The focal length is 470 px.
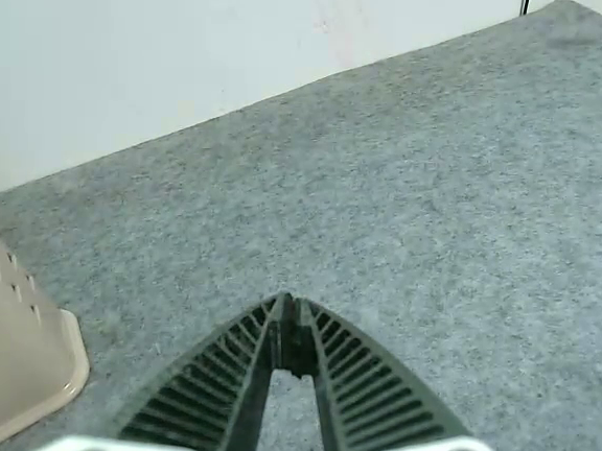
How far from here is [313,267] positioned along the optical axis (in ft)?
0.933

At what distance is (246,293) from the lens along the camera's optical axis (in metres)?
0.280

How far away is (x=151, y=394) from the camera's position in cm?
9.0

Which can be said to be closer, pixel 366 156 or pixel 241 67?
pixel 366 156

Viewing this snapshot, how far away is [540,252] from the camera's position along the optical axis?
25.8 cm

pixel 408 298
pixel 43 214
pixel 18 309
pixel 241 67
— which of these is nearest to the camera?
pixel 18 309

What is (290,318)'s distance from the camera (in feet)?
0.403

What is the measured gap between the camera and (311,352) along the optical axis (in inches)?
4.44

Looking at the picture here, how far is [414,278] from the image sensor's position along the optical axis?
0.262 m

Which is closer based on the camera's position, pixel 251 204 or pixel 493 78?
pixel 251 204

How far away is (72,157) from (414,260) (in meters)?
0.328

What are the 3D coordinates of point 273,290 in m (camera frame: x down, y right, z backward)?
(0.038, -0.016, -0.277)

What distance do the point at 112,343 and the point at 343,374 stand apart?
0.213 meters

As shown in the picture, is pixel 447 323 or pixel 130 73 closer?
pixel 447 323

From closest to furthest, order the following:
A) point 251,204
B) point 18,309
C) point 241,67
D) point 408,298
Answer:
point 18,309
point 408,298
point 251,204
point 241,67

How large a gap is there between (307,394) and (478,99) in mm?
291

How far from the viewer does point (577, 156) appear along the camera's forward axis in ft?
1.021

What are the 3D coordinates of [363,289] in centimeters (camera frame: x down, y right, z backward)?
(3.6, 3.5, -26.3)

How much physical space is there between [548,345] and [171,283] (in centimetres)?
21.3

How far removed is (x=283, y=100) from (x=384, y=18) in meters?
0.129

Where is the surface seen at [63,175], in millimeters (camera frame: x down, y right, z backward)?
(-44, -212, -432)

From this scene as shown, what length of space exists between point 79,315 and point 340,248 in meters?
0.163

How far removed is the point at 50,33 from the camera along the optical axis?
37.4 centimetres
